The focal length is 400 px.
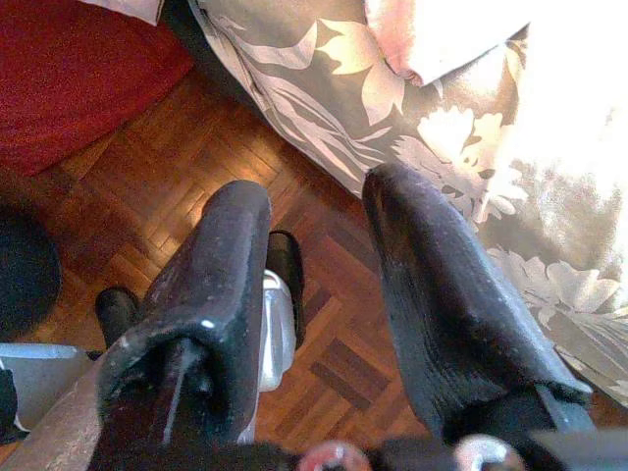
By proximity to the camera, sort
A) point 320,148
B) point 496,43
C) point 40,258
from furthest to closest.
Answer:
point 40,258 > point 320,148 > point 496,43

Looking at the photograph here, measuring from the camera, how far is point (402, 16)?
0.735ft

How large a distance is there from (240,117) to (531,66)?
0.504m

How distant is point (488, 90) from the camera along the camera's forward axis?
25.0 cm

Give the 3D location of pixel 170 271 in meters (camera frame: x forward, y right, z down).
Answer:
(0.065, -0.023, 0.006)

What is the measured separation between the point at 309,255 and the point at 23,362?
43.1cm

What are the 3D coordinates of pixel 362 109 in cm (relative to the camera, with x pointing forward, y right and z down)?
(29.1, 3.8, -9.1)

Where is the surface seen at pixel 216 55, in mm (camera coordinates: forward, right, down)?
(416, -101, -188)

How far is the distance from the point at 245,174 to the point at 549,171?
497mm

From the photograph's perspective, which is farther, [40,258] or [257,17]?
[40,258]

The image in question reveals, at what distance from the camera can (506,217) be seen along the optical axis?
295 mm

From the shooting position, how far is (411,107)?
0.270m

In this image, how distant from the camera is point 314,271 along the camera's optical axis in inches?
27.03

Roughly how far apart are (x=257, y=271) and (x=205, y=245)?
0.034 ft

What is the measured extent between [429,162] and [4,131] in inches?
20.80

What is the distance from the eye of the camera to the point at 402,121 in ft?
0.925

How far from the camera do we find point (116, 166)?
0.664 m

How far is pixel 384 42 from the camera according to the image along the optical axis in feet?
0.775

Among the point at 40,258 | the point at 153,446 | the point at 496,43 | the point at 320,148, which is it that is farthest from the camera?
the point at 40,258

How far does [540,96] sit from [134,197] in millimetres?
615

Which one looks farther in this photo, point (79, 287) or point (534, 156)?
point (79, 287)

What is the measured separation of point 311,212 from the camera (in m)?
0.681

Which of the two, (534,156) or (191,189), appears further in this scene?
(191,189)
